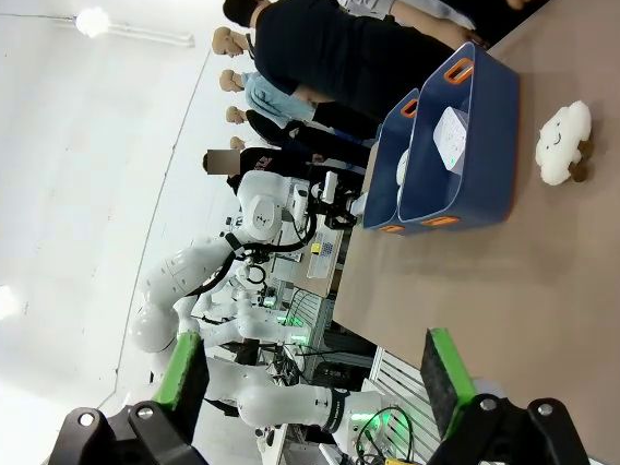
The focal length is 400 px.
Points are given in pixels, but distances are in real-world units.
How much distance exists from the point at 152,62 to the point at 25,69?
1.694 meters

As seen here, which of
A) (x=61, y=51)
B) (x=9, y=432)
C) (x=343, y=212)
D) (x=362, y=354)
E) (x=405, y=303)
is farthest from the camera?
(x=61, y=51)

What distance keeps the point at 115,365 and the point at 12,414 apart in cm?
143.3

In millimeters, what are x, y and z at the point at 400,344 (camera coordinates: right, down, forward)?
(175, 216, 731)

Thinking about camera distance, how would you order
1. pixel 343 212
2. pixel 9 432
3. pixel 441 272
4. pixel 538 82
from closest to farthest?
1. pixel 538 82
2. pixel 441 272
3. pixel 343 212
4. pixel 9 432

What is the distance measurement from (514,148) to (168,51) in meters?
4.918

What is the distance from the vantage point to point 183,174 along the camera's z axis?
14.545 feet

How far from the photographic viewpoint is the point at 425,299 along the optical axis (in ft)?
2.237

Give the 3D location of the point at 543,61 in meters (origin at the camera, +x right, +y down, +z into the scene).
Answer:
(0.343, -0.249, 0.470)

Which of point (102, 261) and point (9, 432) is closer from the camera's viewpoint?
point (9, 432)

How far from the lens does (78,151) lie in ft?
13.148

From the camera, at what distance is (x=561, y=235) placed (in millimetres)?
392

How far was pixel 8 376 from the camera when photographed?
3.463 metres

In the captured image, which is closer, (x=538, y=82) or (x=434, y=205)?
(x=538, y=82)

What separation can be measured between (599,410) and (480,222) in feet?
1.054

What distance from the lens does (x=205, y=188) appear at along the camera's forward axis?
4.519 meters

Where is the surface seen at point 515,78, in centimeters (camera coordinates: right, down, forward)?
(32.2, -24.0, 52.5)

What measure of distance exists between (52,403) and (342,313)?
4.121 meters

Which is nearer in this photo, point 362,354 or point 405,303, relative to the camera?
point 405,303

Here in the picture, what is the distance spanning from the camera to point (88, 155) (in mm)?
4058

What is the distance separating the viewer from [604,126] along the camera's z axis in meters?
0.344

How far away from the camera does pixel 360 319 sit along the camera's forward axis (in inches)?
38.47

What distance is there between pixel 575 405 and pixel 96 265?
463.8 centimetres
